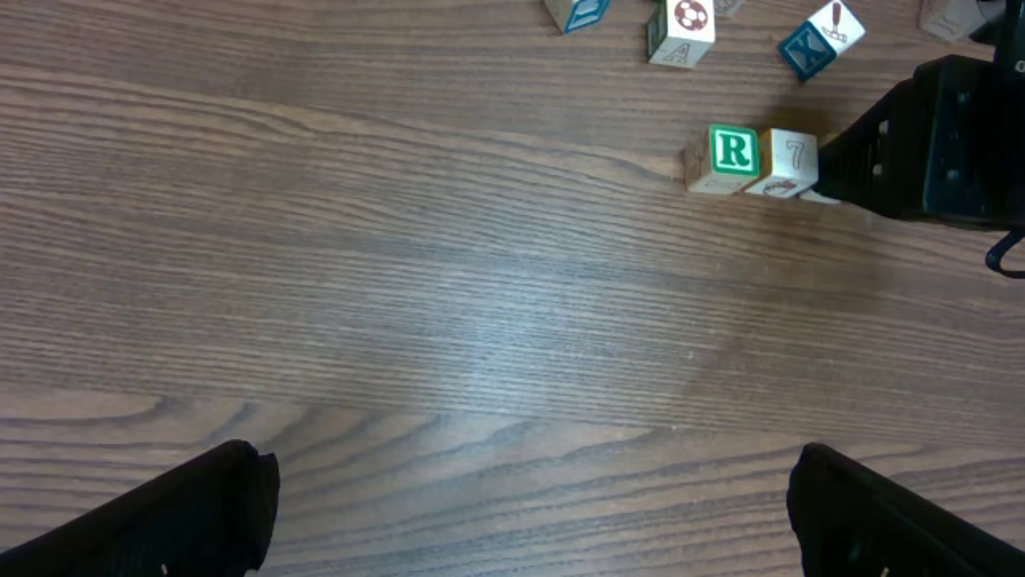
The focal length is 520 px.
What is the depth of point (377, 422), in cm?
26.6
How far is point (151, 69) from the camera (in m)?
0.277
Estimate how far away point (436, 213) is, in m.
0.290
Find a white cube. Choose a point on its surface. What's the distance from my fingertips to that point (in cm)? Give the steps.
Where the fingertips would meet: at (509, 474), depth ≈ 9.5 cm
White cube: at (681, 24), depth ≈ 30.6 cm
Ahead = object depth − fingertip depth = 30.6 − 9.5 = 21.1 cm
Right of the fingertips ≈ 10.0 cm
Down from the fingertips ≈ -19.0 cm
Total distance = √(ahead² + right² + down²) = √(21.1² + 10.0² + (-19.0)²) = 30.1 cm
